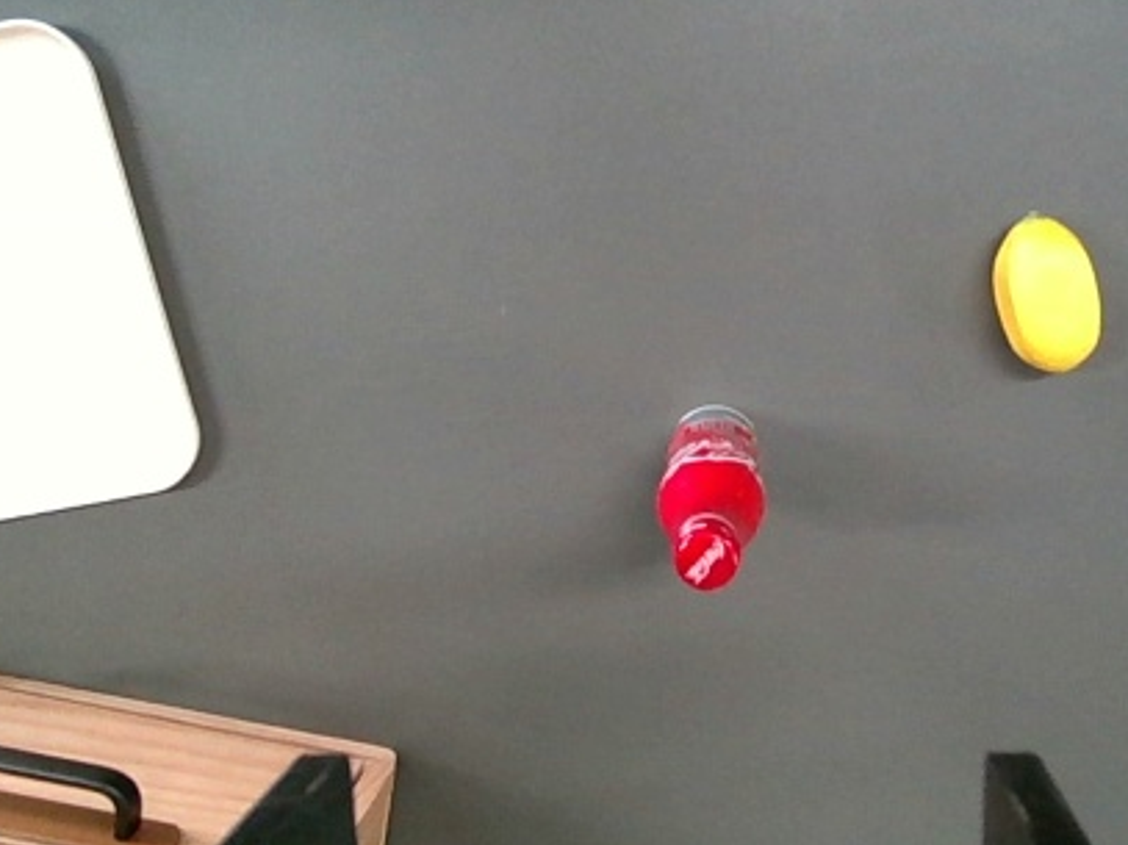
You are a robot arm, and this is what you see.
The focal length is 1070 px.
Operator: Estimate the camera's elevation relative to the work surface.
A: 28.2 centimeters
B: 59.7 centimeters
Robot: B
